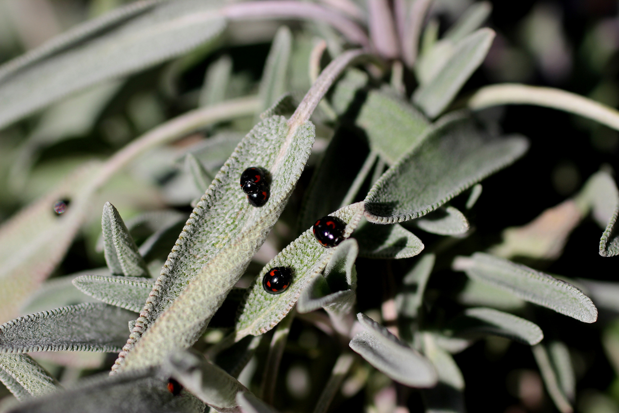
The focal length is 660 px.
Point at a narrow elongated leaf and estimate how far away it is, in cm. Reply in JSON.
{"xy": [439, 171], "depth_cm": 8.2}
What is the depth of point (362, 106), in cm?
8.7
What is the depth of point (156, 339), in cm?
6.5
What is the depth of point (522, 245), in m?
0.093
